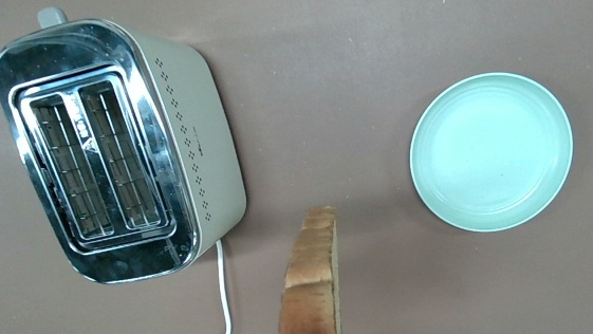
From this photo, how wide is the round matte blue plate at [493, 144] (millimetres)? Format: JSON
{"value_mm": 200}
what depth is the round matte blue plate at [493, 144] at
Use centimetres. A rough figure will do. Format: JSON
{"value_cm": 53}
